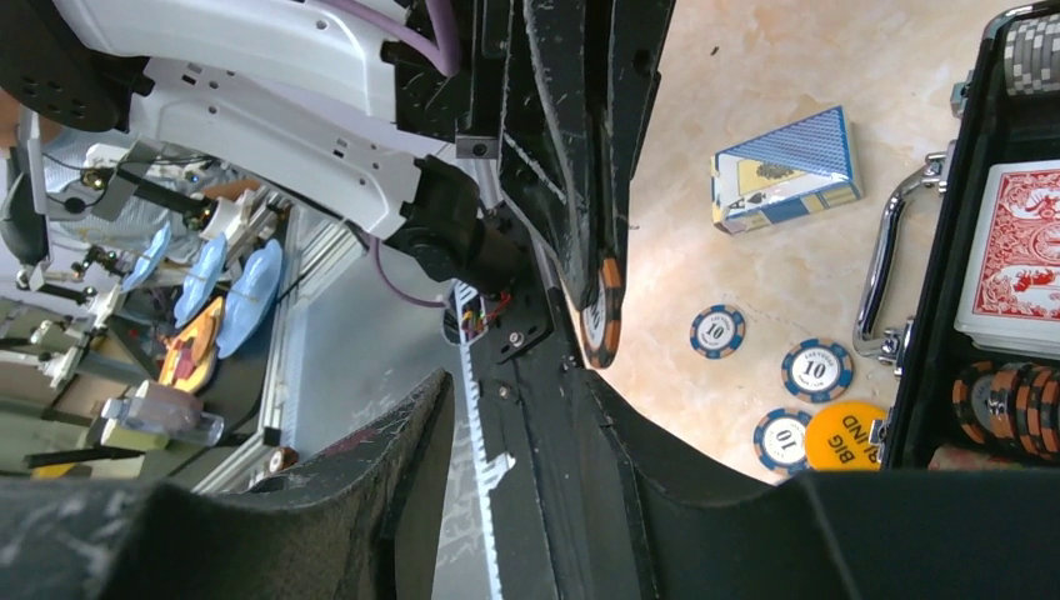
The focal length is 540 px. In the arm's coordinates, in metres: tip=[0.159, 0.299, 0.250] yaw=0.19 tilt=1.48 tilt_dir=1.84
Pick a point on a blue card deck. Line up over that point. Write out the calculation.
Blue card deck: at (784, 170)
Spot straight below the gripper: (798, 519)
Gap right in the image ≈ 0.057 m, after correcting for the viewing angle (in raw pixels, the point is left of the landing spot)
Gap up in the image ≈ 0.214 m
Image right, in the arm's axes = (cos(yaw), sin(yaw)) = (cos(0.19), sin(0.19)) = (0.982, 0.189)
Image up, in the arm's axes = (-sin(yaw), cos(yaw)) = (-0.189, 0.982)
Move = gap right × image right + gap up × image up = 0.057 × (0.982, 0.189) + 0.214 × (-0.189, 0.982) = (0.016, 0.221) m
Goal = tip + move = (0.159, 0.299) + (0.016, 0.221) = (0.175, 0.520) m
Length of the move = √(0.016² + 0.221²) = 0.222 m
Lined up before the move (within 0.02 m)? 0.222 ≥ 0.02, so no
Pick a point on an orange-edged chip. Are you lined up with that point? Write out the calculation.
Orange-edged chip: at (604, 320)
Spot straight below the gripper: (798, 519)
Gap right in the image ≈ 0.017 m, after correcting for the viewing angle (in raw pixels, the point is left of the landing spot)
Gap up in the image ≈ 0.021 m
Image right, in the arm's axes = (cos(yaw), sin(yaw)) = (cos(0.19), sin(0.19)) = (0.982, 0.189)
Image up, in the arm's axes = (-sin(yaw), cos(yaw)) = (-0.189, 0.982)
Move = gap right × image right + gap up × image up = 0.017 × (0.982, 0.189) + 0.021 × (-0.189, 0.982) = (0.013, 0.024) m
Goal = tip + move = (0.159, 0.299) + (0.013, 0.024) = (0.172, 0.323) m
Length of the move = √(0.013² + 0.024²) = 0.027 m
Lined up (within 0.02 m)? 0.027 ≥ 0.02, so no
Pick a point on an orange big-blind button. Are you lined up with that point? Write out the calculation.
Orange big-blind button: at (848, 434)
Spot straight below the gripper: (798, 519)
Gap right in the image ≈ 0.040 m
Gap up in the image ≈ 0.037 m
Image right, in the arm's axes = (cos(yaw), sin(yaw)) = (cos(0.19), sin(0.19)) = (0.982, 0.189)
Image up, in the arm's axes = (-sin(yaw), cos(yaw)) = (-0.189, 0.982)
Move = gap right × image right + gap up × image up = 0.040 × (0.982, 0.189) + 0.037 × (-0.189, 0.982) = (0.032, 0.044) m
Goal = tip + move = (0.159, 0.299) + (0.032, 0.044) = (0.191, 0.343) m
Length of the move = √(0.032² + 0.044²) = 0.054 m
Lined up (within 0.02 m)? 0.054 ≥ 0.02, so no
